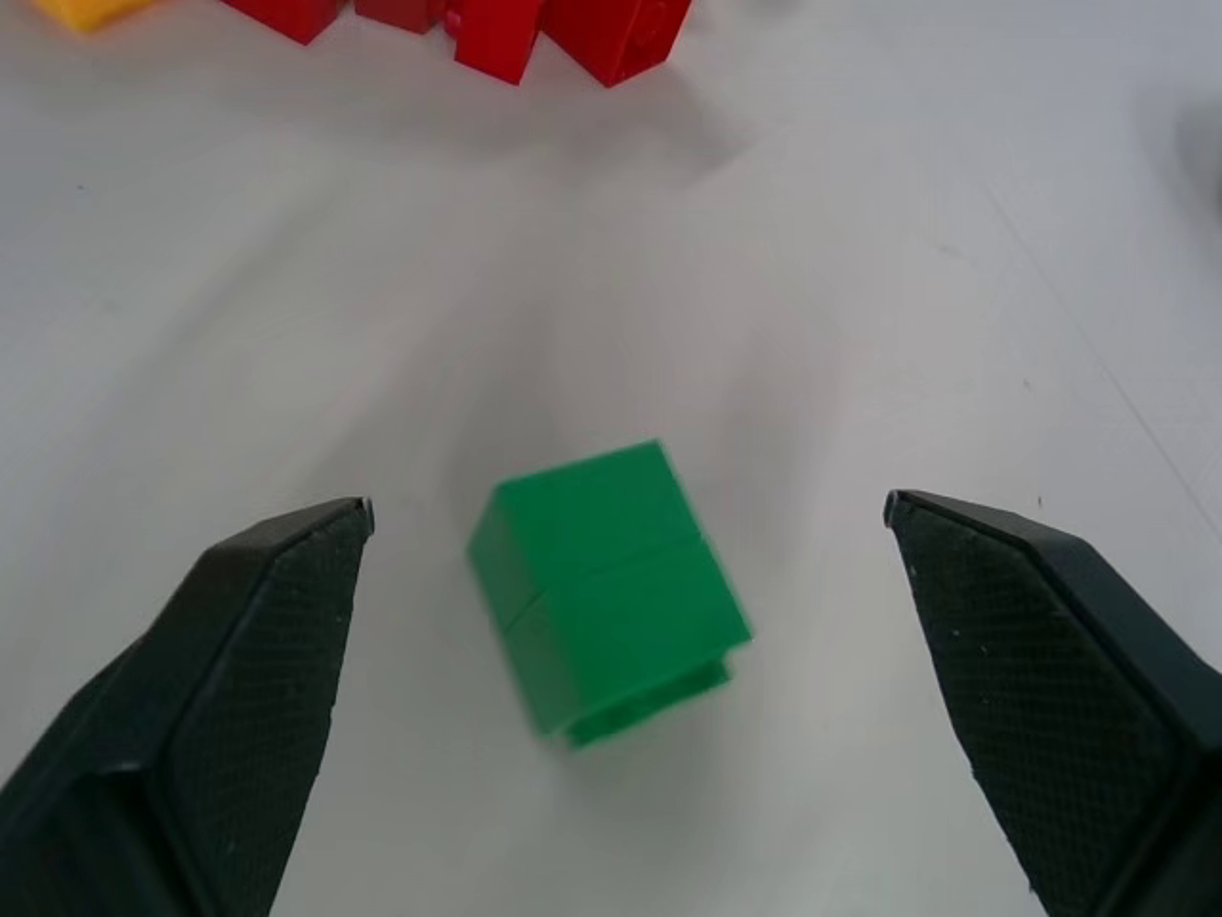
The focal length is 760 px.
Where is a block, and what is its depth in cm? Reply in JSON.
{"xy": [610, 589], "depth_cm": 12.1}
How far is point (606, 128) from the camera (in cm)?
21.0
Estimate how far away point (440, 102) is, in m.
0.195
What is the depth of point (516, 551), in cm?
12.2
